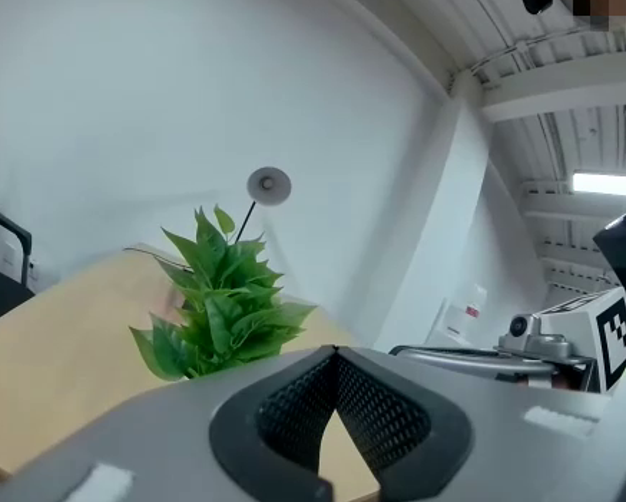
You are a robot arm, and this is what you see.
What is the depth value of the spot at pixel (311, 192)? A rough figure will do. Answer: 43 inches
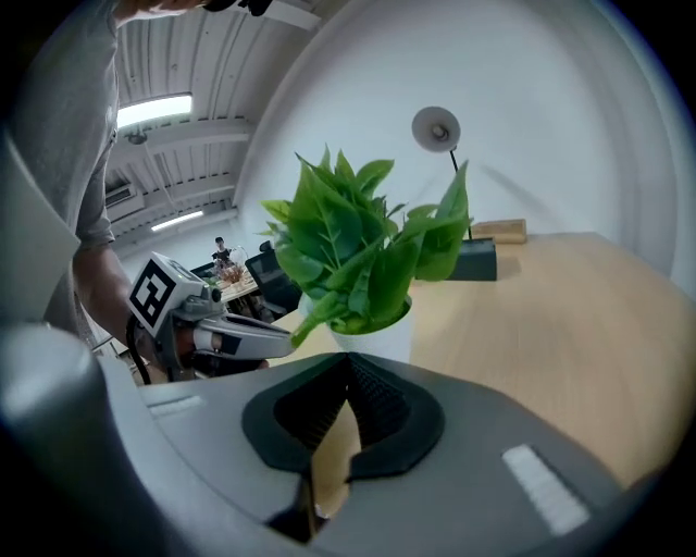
What is the depth value of the spot at pixel (308, 344)? A rough figure will do. Answer: 12 inches
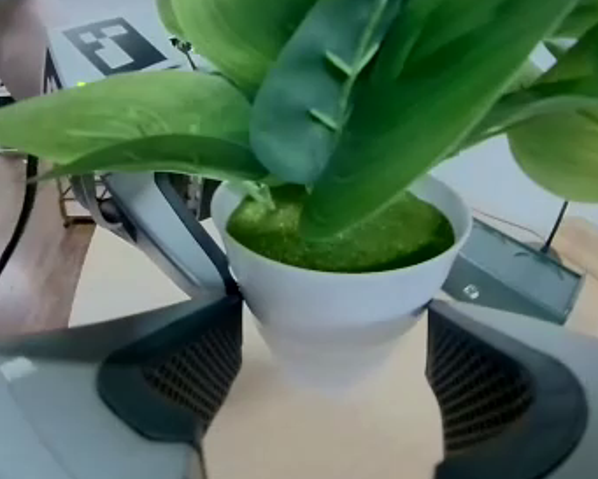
What is the depth value of the spot at pixel (570, 241)? A rough figure will do. Answer: 17 inches
